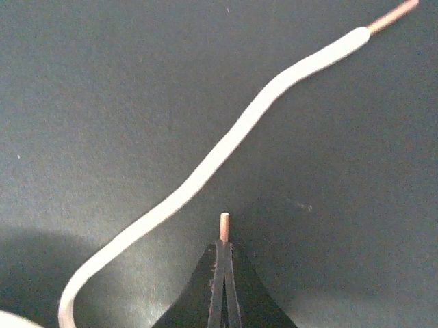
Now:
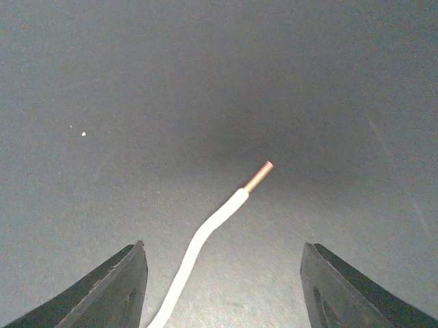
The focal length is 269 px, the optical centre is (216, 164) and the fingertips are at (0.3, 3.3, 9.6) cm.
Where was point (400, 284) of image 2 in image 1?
out of view
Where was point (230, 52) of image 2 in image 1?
out of view
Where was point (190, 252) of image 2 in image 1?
[260, 101]
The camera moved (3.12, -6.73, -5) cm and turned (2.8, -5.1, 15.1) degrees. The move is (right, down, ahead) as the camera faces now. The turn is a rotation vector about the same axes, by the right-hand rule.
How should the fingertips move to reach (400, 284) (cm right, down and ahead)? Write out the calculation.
Same point in image 1: out of view, so can't triangulate
Estimated depth ≈ 12.9 cm
Right of the camera ≈ 9.0 cm
Down from the camera ≈ 5.8 cm
Offset = (right, down, depth) − fingertips = (9.0, 5.8, 12.9) − (0.3, 3.3, 9.6) = (8.7, 2.5, 3.3) cm
Would closing now pinch that exact spot? no
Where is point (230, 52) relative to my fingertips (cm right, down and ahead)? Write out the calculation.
Same point in image 1: out of view, so can't triangulate
Estimated depth ≈ 13.7 cm
Right of the camera = (x − centre x) × depth / focal length = (230 − 216) × 13.7 / 269 = 0.7 cm
Down from the camera = (y − centre y) × depth / focal length = (52 − 164) × 13.7 / 269 = -5.7 cm
Offset = (right, down, depth) − fingertips = (0.7, -5.7, 13.7) − (0.3, 3.3, 9.6) = (0.4, -9.0, 4.1) cm
Would closing now pinch that exact spot? no
